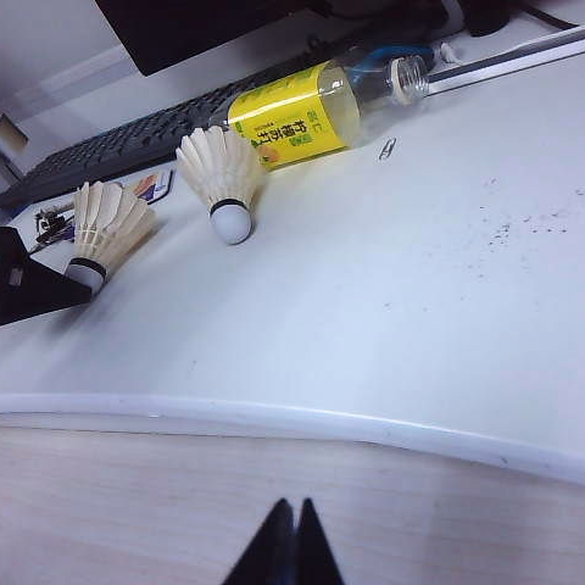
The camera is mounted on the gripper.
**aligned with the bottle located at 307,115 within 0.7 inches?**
no

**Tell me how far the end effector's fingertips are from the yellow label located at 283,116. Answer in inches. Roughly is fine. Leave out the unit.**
14

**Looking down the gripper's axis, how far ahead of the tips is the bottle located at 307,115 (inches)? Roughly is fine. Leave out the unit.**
14

